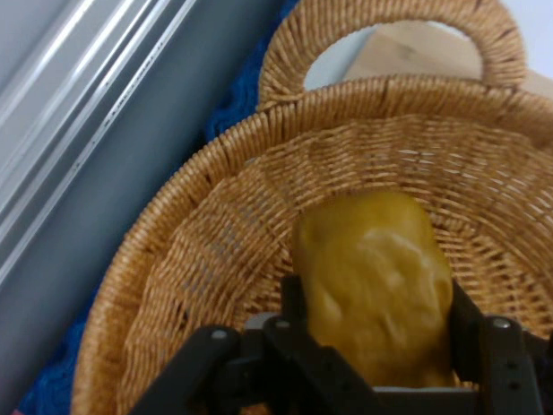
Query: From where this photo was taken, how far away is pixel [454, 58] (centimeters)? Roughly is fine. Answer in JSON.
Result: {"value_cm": 34}
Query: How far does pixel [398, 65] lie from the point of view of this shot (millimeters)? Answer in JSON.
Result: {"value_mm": 347}
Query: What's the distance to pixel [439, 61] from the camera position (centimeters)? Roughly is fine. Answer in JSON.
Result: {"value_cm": 35}
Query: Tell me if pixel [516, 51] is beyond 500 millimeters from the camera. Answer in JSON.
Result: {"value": false}
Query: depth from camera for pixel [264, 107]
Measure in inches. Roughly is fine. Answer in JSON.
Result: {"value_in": 10}
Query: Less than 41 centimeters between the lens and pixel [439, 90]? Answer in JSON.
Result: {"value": true}
